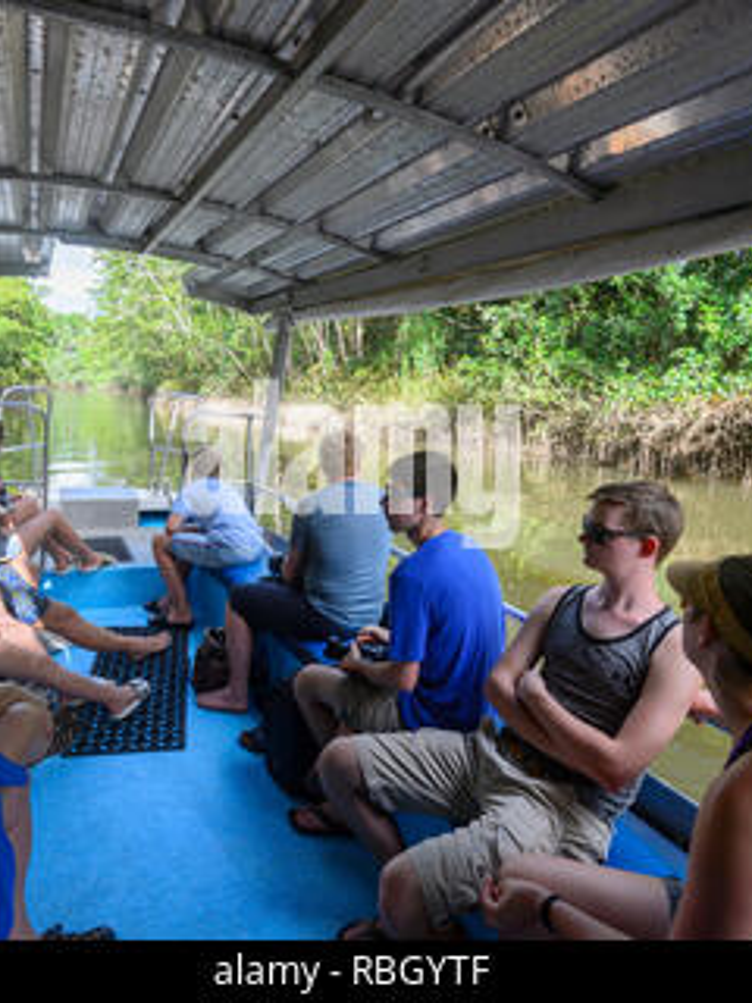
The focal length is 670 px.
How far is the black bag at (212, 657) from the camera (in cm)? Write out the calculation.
Opposite edges: (210, 628), (210, 692)
Real span ≈ 32.0 cm
Span in the image = 692 − 628 = 64 px
Depth = focal length × real span / span in the image = 670 × 32.0 / 64 = 335.0 cm
